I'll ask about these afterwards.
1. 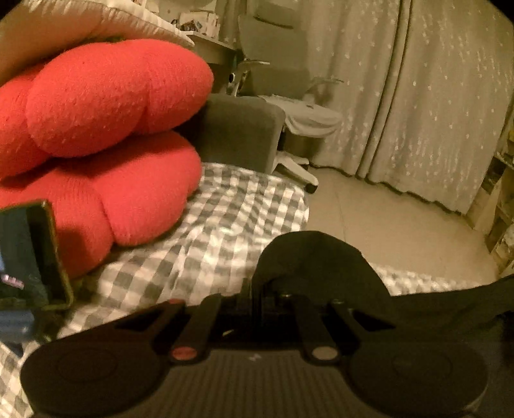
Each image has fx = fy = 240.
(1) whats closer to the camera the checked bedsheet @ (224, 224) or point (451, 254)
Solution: the checked bedsheet @ (224, 224)
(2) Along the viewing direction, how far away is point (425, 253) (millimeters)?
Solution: 1084 mm
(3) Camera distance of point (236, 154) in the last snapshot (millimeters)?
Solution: 433 mm
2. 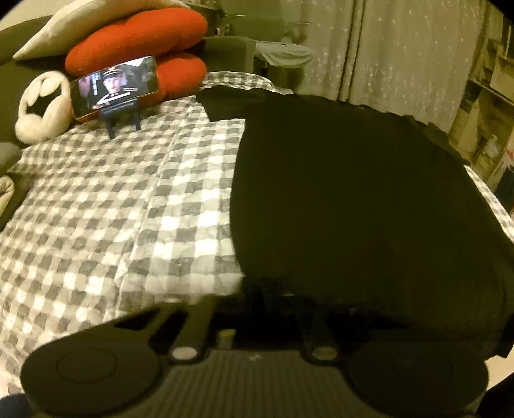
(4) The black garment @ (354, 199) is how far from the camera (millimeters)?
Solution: 239 mm
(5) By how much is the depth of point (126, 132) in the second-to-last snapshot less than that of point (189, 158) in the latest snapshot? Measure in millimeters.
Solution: 67 mm
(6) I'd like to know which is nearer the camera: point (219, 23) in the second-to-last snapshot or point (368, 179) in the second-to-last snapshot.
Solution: point (219, 23) in the second-to-last snapshot
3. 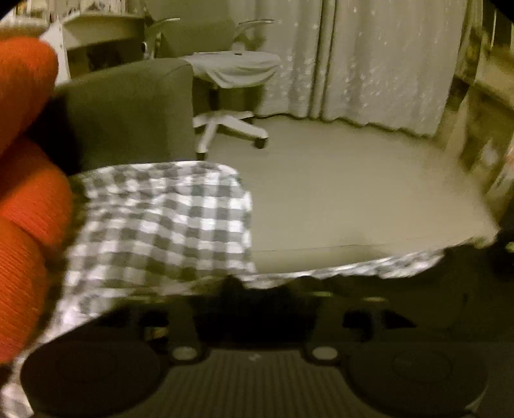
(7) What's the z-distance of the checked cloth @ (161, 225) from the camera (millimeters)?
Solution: 248 mm
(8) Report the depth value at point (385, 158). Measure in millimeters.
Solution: 1236 mm
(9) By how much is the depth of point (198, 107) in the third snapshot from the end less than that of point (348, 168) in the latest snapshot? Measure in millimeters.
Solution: 823 mm
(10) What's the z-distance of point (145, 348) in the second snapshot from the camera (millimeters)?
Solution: 63 mm
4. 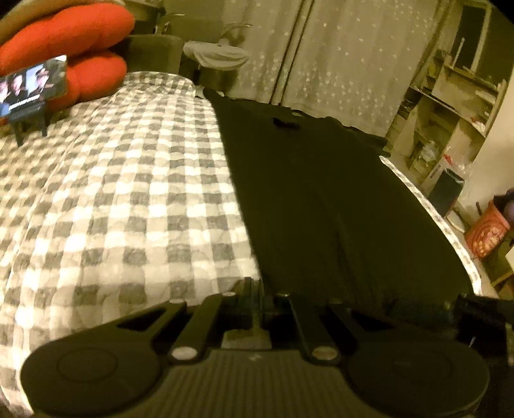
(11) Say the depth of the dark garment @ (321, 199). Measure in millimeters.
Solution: 264 mm
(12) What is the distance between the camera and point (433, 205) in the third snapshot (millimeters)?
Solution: 962 mm
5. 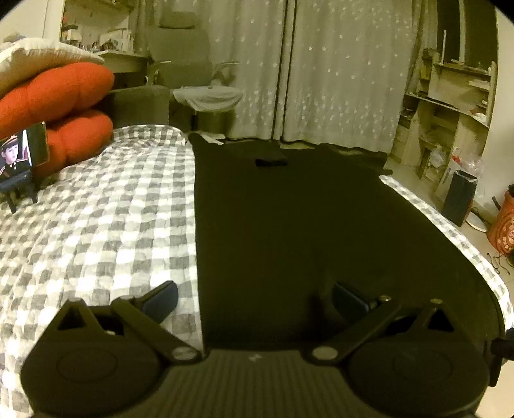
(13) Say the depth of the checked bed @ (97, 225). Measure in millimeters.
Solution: 231 mm
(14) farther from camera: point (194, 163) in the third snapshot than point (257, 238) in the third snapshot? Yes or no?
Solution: no
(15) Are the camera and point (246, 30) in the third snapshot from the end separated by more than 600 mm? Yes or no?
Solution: yes
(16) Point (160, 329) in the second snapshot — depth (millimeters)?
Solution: 76 mm
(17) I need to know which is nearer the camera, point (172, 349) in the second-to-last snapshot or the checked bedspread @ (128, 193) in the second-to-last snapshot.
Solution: point (172, 349) in the second-to-last snapshot
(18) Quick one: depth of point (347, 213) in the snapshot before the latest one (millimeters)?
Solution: 259 mm
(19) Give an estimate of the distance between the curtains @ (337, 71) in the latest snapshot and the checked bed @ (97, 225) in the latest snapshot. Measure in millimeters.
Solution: 2063 mm
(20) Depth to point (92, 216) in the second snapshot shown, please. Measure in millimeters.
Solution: 233 mm
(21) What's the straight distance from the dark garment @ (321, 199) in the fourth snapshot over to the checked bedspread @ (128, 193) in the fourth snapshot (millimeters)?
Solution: 203 mm
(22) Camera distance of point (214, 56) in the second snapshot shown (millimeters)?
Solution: 595 mm
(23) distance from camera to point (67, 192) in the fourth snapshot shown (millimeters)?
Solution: 183 mm
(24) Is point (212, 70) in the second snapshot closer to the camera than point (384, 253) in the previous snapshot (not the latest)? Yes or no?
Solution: no
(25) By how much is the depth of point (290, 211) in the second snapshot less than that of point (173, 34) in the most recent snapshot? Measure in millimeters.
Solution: 1017 mm
